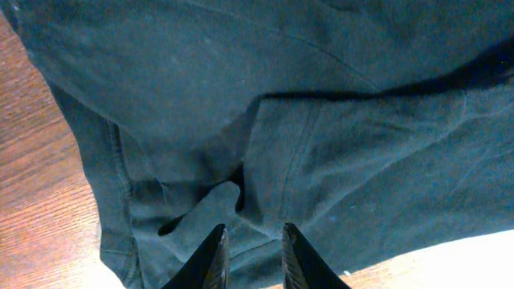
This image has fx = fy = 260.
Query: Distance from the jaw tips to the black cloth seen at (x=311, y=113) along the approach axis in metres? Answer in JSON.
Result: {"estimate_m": 0.040}
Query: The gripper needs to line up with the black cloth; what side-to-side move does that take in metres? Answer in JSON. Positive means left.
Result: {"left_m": -0.025}
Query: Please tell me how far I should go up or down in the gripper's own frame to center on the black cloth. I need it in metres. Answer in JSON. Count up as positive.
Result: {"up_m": 0.034}
